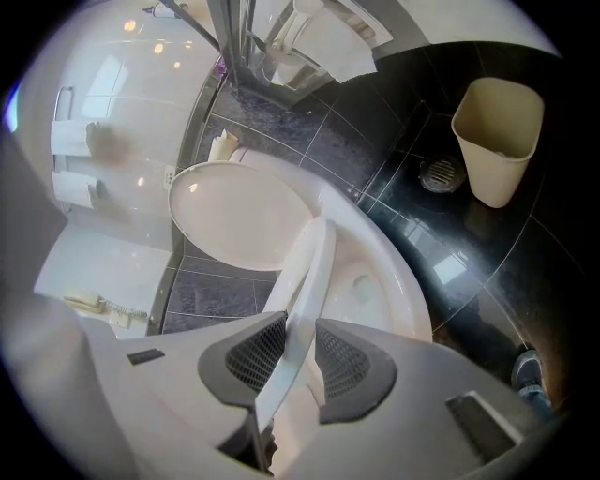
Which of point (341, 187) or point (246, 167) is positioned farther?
point (341, 187)

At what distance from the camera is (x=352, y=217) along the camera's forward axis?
31.8 cm

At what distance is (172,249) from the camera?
0.609 metres

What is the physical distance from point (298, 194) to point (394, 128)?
68.9 cm

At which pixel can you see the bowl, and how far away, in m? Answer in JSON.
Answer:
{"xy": [398, 273], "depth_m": 0.215}

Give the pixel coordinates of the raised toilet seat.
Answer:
(314, 273)

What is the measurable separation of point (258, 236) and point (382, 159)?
0.746m

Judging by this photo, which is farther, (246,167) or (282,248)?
(282,248)

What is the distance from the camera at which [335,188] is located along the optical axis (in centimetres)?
41.8

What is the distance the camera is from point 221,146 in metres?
0.362

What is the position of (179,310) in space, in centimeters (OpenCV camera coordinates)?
(-50.3, 27.6, 44.8)

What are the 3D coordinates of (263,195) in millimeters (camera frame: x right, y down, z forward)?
(-102, -133, 369)

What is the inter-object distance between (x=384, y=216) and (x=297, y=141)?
0.518m

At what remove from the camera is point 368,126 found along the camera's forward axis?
1.671ft

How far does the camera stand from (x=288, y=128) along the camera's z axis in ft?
1.498

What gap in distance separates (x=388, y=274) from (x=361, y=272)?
0.255 m

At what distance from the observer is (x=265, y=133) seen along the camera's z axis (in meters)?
0.446

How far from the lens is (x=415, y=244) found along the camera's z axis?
0.481m

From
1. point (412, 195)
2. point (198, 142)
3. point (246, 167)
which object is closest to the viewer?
point (246, 167)
